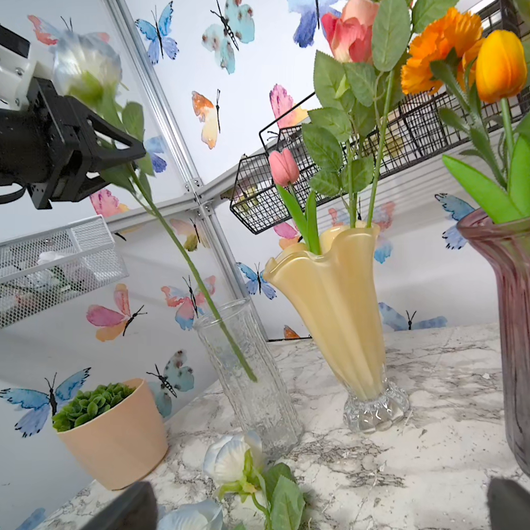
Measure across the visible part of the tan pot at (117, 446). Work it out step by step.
Actual size ≈ 11.3 cm
Edges: (104, 413), (149, 472)
Size in the image = √((149 - 104)² + (472 - 413)²) = 74 px
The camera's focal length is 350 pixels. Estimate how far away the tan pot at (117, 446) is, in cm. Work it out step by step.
Depth = focal length · actual size / size in the image = 350 · 11.3 / 74 = 53.4 cm
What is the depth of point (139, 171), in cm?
39.0
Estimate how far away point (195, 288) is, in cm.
87.0
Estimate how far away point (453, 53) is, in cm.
29.7
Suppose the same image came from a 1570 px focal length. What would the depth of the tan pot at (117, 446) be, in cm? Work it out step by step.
Depth = focal length · actual size / size in the image = 1570 · 11.3 / 74 = 239.7 cm
